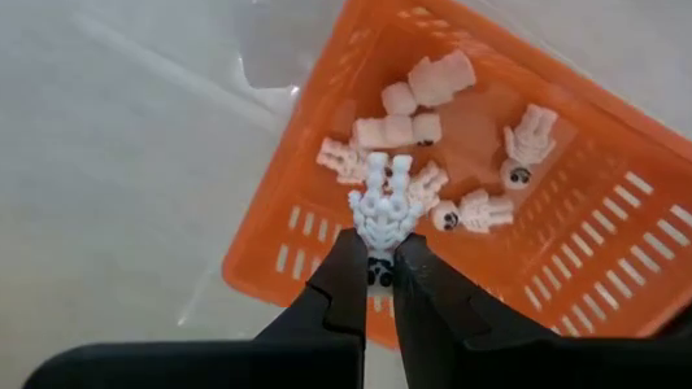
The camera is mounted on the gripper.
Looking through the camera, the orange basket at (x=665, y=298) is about 151 millimeters away.
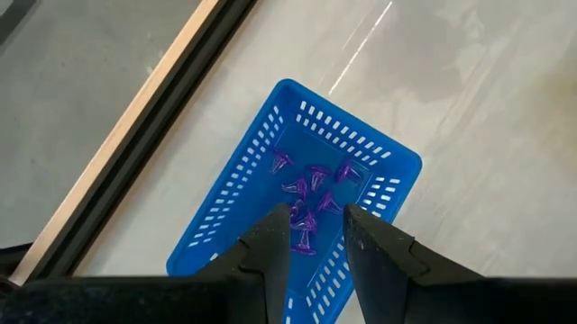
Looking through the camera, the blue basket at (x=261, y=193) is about 245 millimeters away.
